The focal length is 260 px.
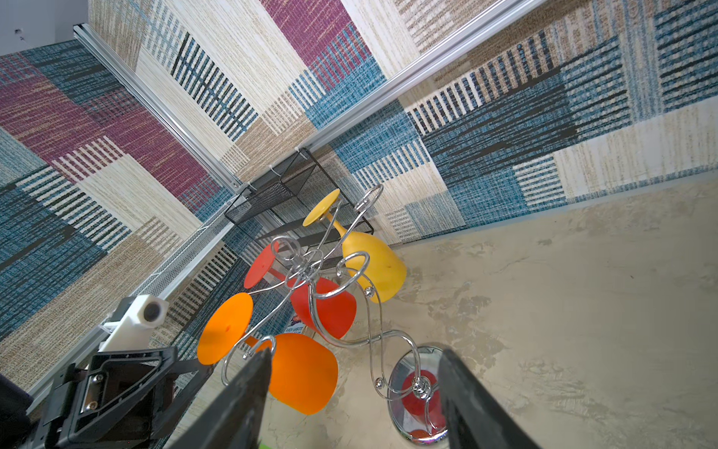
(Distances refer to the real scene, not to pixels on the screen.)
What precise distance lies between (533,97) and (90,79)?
1.057m

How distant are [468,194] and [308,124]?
16.81 inches

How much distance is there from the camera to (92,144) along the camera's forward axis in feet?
2.103

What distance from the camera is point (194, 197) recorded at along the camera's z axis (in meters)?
0.802

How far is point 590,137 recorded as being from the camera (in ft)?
1.545

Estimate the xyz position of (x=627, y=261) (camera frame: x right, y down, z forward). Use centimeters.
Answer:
(41.2, 5.2, 40.1)

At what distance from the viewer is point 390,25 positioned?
452mm

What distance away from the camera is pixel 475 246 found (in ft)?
1.972

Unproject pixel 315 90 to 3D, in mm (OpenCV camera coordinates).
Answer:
(-99, -280, 566)

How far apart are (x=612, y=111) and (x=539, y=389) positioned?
435mm

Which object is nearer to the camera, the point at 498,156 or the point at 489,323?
the point at 489,323

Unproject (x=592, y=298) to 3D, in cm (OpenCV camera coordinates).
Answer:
(35.3, 10.5, 39.5)

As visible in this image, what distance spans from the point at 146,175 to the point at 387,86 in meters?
0.715

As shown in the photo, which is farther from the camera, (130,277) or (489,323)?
(130,277)

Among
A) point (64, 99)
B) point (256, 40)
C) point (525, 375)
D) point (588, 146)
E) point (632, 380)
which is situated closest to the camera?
point (632, 380)

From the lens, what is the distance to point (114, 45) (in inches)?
26.32

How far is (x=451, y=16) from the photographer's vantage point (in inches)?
16.64

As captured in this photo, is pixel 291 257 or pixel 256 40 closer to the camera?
pixel 291 257

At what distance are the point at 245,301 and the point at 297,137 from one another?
1.572ft

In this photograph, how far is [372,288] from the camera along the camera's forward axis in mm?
351

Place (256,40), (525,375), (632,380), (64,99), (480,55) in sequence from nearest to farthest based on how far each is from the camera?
(632,380)
(525,375)
(480,55)
(256,40)
(64,99)

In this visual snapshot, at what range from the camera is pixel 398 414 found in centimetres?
43.3

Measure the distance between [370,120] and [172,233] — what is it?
2.108ft
